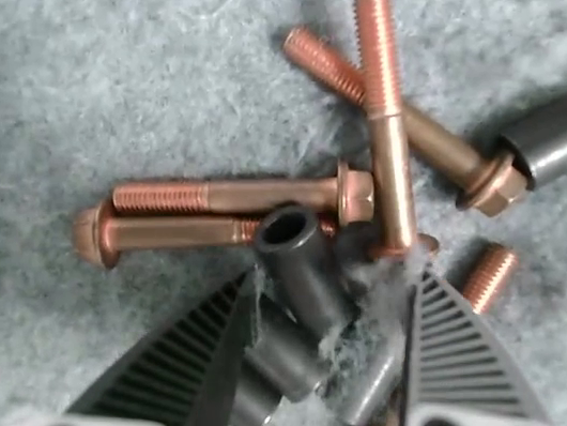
Query: From the camera's viewpoint, is the point at x=115, y=71 closer in than the point at x=519, y=398? (Y/N)
Result: N
Query: How much distance separates the camera from the point at x=12, y=392?
Result: 15.0 centimetres
Query: The point at x=115, y=71 and the point at x=101, y=153: distance?
Result: 2.4 centimetres
Query: Quick one: depth of the point at x=499, y=12?
Result: 13.2 centimetres
Query: In this picture, how far from the camera is the point at x=67, y=4?
Result: 13.9 centimetres
